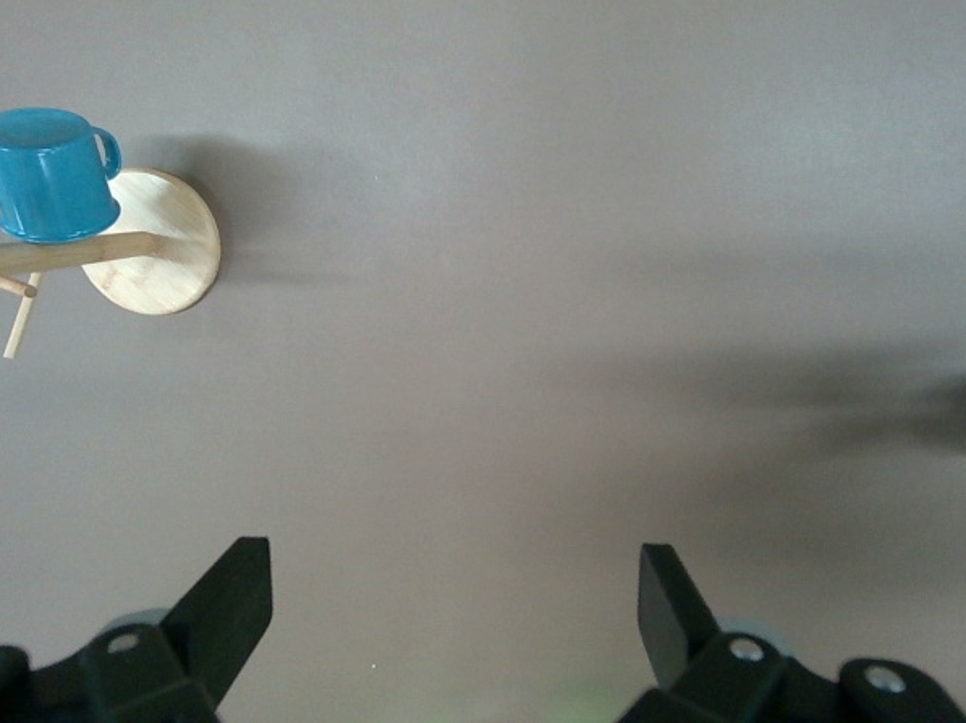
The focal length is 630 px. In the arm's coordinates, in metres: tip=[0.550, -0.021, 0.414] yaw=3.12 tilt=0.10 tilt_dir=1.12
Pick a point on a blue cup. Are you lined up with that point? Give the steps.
Blue cup: at (49, 173)
Going straight down, the gripper lands at: (502, 328)
Offset right in the image ≈ -0.294 m
Offset up in the image ≈ 0.134 m
Image right, in the arm's axes = (cos(yaw), sin(yaw)) = (cos(3.12), sin(3.12)) = (-1.000, 0.022)
Image up, in the arm's axes = (-sin(yaw), cos(yaw)) = (-0.022, -1.000)
Move = offset right * image right + offset up * image up = -0.294 * (-1.000, 0.022) + 0.134 * (-0.022, -1.000) = (0.291, -0.140) m
Target = tip + move = (0.550, -0.021) + (0.291, -0.140) = (0.841, -0.161) m
Distance to move = sqrt(0.291^2 + (-0.140)^2) = 0.323 m
Lined up (within 0.02 m)? 0.323 >= 0.02, so no
